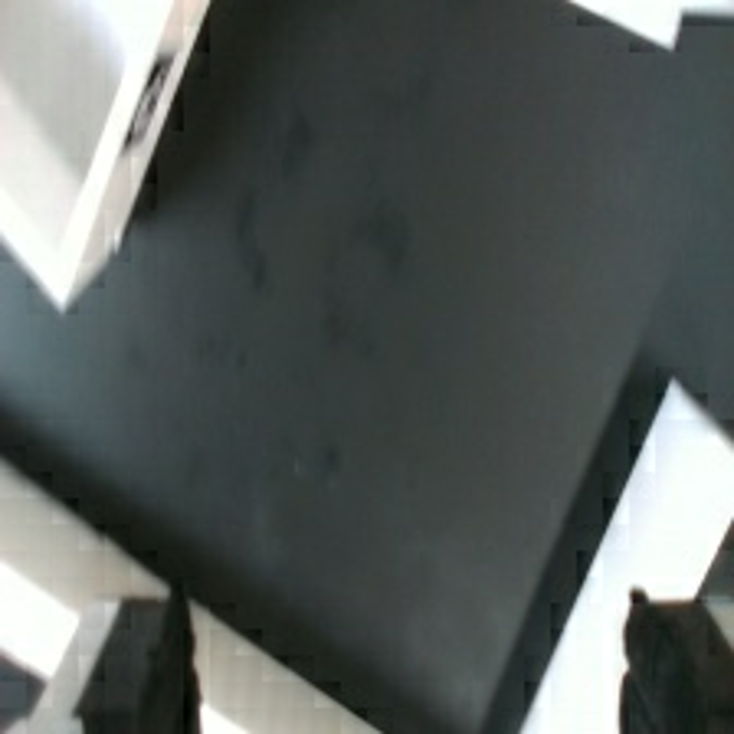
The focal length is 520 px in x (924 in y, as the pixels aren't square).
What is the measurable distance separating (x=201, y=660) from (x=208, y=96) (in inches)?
5.14

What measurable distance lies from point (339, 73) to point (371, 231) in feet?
0.118

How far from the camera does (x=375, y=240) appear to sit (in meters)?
0.207

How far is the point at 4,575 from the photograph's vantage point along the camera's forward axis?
0.638 feet

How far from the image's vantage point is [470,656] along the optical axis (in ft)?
0.818

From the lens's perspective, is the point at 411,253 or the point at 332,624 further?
the point at 332,624

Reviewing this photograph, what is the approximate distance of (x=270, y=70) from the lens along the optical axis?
0.634ft

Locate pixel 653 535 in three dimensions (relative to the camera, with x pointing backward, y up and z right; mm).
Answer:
(-212, -40, 114)

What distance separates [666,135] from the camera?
20.3 centimetres

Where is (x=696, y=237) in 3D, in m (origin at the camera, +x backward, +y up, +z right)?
(-0.211, 0.028, 0.132)

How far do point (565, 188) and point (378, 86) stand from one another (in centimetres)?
7.7

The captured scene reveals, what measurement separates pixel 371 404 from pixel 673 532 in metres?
0.122

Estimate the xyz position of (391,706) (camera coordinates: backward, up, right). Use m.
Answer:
(-0.253, -0.095, 0.009)

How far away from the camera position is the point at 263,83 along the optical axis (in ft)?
0.637

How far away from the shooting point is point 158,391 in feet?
0.711

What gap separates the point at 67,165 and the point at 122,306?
0.035 metres

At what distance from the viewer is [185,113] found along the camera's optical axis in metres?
0.195

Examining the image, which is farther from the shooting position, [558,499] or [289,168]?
[558,499]

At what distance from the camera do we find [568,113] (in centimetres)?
20.0

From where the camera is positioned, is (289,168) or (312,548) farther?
(312,548)

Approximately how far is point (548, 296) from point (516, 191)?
29 millimetres
